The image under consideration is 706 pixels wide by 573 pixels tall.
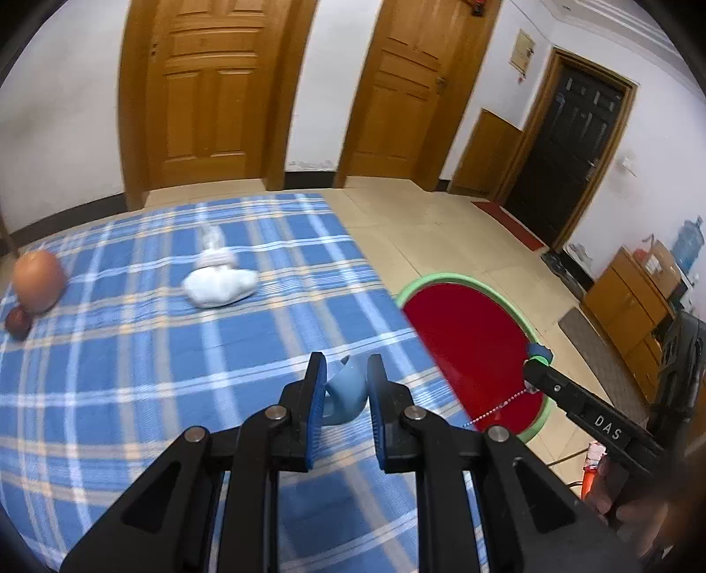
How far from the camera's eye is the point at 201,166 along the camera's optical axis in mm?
1377

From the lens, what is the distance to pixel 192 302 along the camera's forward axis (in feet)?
0.736

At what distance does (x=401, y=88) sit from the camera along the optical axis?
5.016 feet

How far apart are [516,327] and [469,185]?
241.8 centimetres

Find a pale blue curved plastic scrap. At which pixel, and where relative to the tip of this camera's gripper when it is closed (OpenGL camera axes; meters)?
(347, 392), offset (-0.001, -0.008, 0.019)

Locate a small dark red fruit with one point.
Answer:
(17, 321)

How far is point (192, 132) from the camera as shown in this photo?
1.200 m

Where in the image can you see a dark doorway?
(569, 154)

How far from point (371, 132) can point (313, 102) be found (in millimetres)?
635

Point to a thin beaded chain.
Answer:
(498, 407)

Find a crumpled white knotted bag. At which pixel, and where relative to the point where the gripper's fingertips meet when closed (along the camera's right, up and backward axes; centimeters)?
(219, 282), offset (-11.4, 4.3, -8.7)

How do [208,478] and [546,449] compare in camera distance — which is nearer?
[208,478]

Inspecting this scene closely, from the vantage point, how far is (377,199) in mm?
1775

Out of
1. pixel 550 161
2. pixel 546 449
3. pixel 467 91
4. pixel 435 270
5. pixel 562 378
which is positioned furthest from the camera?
pixel 550 161

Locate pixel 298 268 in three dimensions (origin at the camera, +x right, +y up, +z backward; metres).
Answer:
(-0.055, 0.025, -0.286)

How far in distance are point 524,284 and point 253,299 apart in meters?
1.729

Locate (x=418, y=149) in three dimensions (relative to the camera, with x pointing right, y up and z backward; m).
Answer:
(0.579, 1.209, -2.030)

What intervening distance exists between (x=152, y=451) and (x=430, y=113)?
2.410 meters

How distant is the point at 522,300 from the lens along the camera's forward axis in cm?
134.5

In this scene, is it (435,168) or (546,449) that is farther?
(435,168)

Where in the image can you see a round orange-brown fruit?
(38, 282)

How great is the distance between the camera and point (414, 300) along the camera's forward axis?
0.338m

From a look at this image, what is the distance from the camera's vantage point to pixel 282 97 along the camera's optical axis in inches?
44.67
